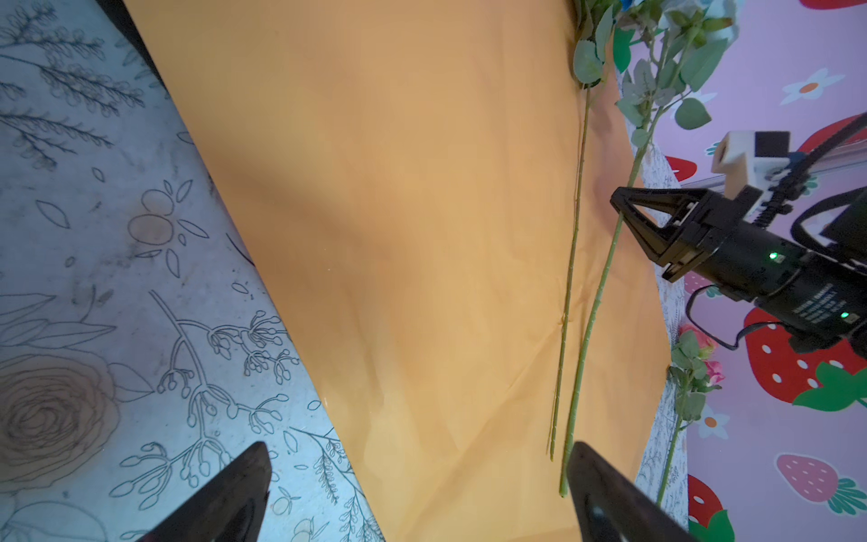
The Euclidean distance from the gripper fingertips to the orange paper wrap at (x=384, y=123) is 16.4 centimetres.
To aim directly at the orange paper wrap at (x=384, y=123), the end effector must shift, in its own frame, up.
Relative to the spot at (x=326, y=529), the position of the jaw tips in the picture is higher.
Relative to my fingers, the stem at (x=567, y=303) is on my right.
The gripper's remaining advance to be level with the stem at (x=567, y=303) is 20.4 centimetres.
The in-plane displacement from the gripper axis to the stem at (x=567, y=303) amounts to 15.1 centimetres to the right and 6.7 centimetres down.
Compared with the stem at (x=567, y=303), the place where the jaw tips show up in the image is lower.
